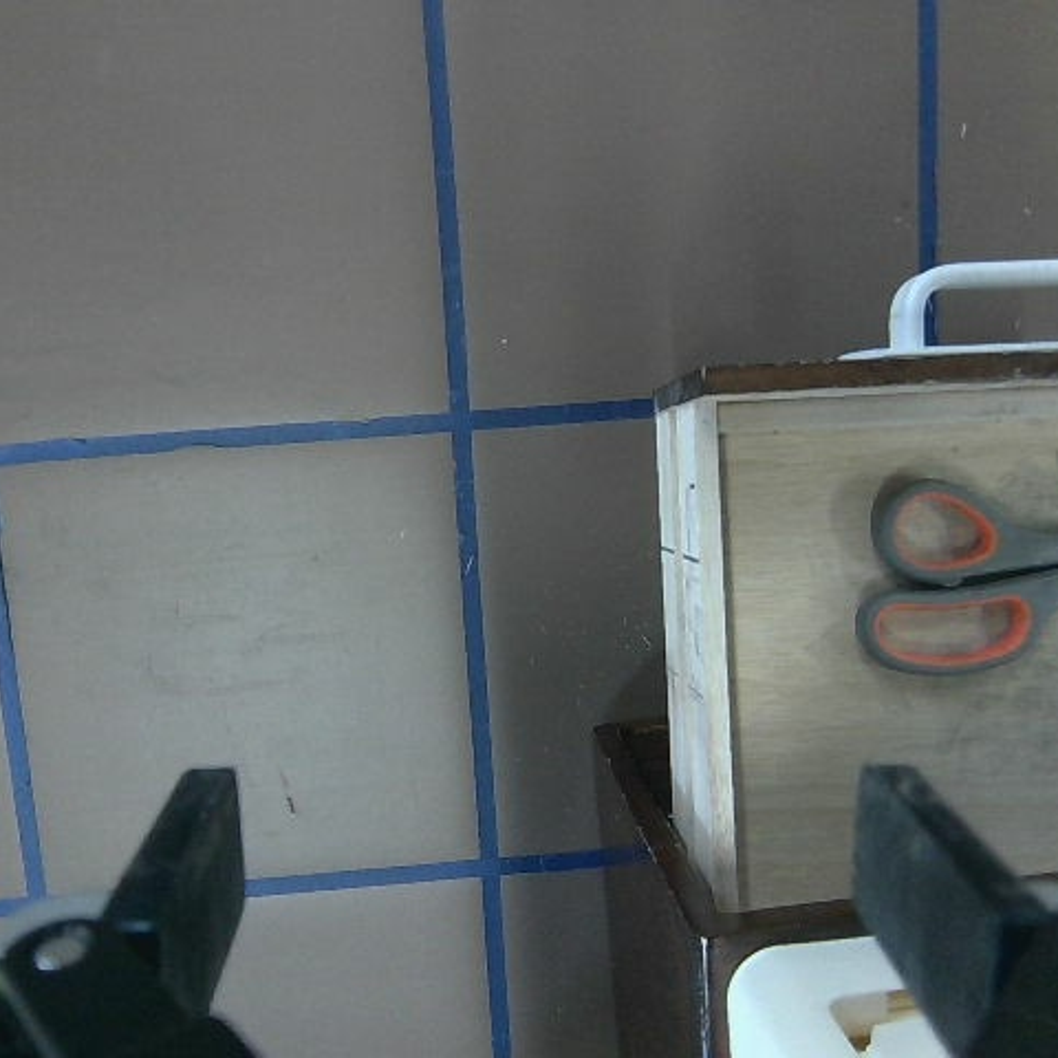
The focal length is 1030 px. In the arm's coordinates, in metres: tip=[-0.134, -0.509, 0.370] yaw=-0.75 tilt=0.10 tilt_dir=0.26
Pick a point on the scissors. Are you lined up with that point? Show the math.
Scissors: pixel (997, 578)
Spot straight below the gripper: (474, 515)
Gap right in the image ≈ 0.205 m
Gap up in the image ≈ -0.016 m
Image right, in the arm's axes = (cos(yaw), sin(yaw)) = (cos(-0.75), sin(-0.75)) = (0.732, -0.682)
Image up, in the arm's axes = (-sin(yaw), cos(yaw)) = (0.682, 0.732)
Move = gap right · image right + gap up · image up = 0.205 · (0.732, -0.682) + (-0.016) · (0.682, 0.732) = (0.139, -0.152) m
Target = tip + move = (-0.134, -0.509) + (0.139, -0.152) = (0.005, -0.661) m
Length of the move = √(0.139² + (-0.152)²) = 0.206 m
Lined up (within 0.02 m)? 0.206 ≥ 0.02, so no
